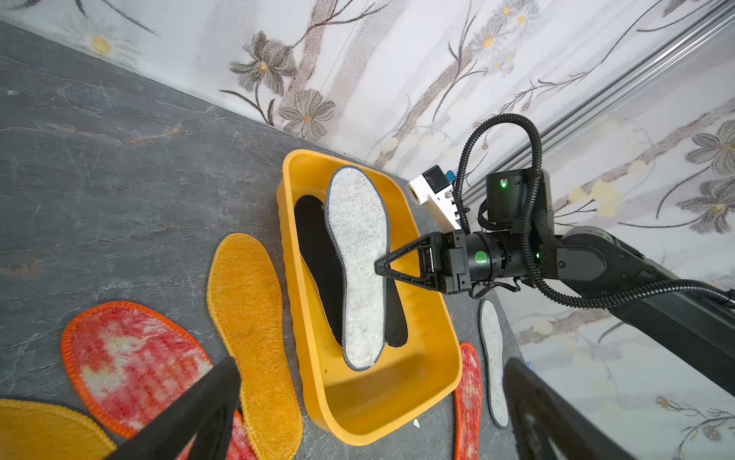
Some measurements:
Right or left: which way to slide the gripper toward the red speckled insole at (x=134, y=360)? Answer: left
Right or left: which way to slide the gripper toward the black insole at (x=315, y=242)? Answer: left
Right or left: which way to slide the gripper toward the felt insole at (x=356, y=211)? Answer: left
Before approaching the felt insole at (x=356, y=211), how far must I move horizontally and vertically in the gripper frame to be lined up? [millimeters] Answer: left by 22 millimeters, then down by 44 millimeters
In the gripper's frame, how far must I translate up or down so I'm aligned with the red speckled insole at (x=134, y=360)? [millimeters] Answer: down by 105 millimeters
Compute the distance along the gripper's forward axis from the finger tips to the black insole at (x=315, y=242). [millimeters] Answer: about 270 millimeters
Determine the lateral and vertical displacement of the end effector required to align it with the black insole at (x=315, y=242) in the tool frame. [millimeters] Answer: left by 87 millimeters, then down by 104 millimeters
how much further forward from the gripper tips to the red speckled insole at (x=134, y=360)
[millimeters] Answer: about 84 millimeters
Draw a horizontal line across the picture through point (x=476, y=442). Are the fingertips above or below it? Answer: above
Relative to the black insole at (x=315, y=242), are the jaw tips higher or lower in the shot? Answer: lower
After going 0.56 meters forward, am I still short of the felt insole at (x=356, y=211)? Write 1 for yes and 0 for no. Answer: 0
